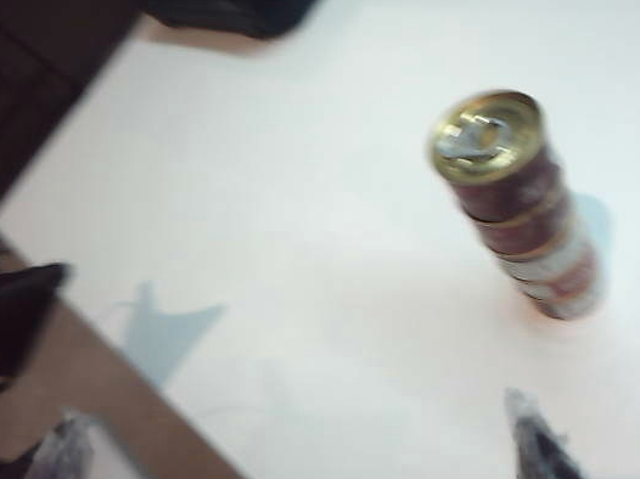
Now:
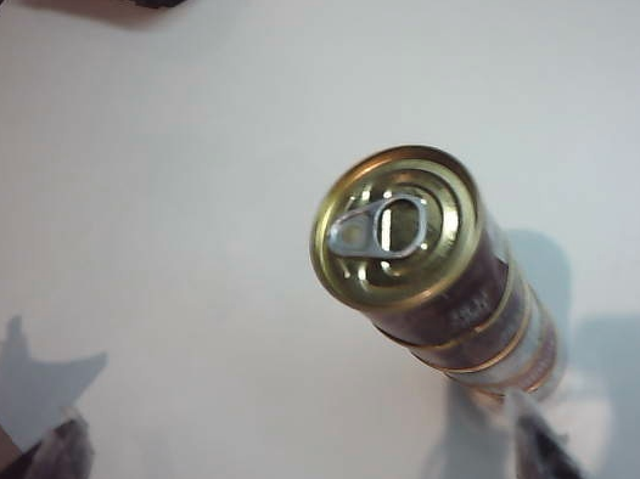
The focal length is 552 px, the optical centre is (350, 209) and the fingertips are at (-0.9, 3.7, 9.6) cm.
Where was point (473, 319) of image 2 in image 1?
[534, 196]
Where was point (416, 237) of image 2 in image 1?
[498, 141]
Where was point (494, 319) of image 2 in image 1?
[549, 205]
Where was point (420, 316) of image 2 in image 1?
[499, 190]
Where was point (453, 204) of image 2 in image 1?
[523, 125]
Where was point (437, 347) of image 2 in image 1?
[508, 224]
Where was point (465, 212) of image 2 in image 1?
[531, 127]
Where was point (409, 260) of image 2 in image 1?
[492, 158]
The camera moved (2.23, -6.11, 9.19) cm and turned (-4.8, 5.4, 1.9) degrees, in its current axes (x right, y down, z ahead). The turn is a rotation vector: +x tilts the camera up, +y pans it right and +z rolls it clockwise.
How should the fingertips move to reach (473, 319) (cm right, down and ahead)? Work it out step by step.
Match in image 1: (534, 196)
Lens distortion: small
Corrected for the turn = (534, 196) rotated by (4.8, -5.4, -1.9) degrees = (477, 145)
Shift in y = 145 − 319 = -174 px
Pixels from centre = 145 − 209 = -64 px
Depth = (focal length × move down − pixels from centre × move ahead) / shift = (552 × (-6.11) − (-64) × 9.19) / (-174) = (-3372.72 − (-588.16)) / (-174) = -2784.56 / (-174) = 16.0 cm
Right of the camera = (x − centre x) × depth / focal length = (473 − 350) × 16.0 / 552 = 3.6 cm
Down from the camera = (y − centre y) × depth / focal length = (319 − 209) × 16.0 / 552 = 3.2 cm
From the fingertips = (right, down, depth) − fingertips = (3.6, 3.2, 16.0) − (-0.9, 3.7, 9.6) = (4.5, -0.5, 6.4) cm
Between the fingers? no
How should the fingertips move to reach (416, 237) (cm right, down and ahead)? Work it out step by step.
Match in image 1: (498, 141)
Lens distortion: small
Corrected for the turn = (498, 141) rotated by (4.8, -5.4, -1.9) degrees = (442, 91)
Shift in y = 91 − 237 = -146 px
Pixels from centre = 91 − 209 = -118 px
Depth = (focal length × move down − pixels from centre × move ahead) / shift = (552 × (-6.11) − (-118) × 9.19) / (-146) = (-3372.72 − (-1084.42)) / (-146) = -2288.3 / (-146) = 15.7 cm
Right of the camera = (x − centre x) × depth / focal length = (416 − 350) × 15.7 / 552 = 1.9 cm
Down from the camera = (y − centre y) × depth / focal length = (237 − 209) × 15.7 / 552 = 0.8 cm
From the fingertips = (right, down, depth) − fingertips = (1.9, 0.8, 15.7) − (-0.9, 3.7, 9.6) = (2.8, -2.9, 6.1) cm
Between the fingers? no
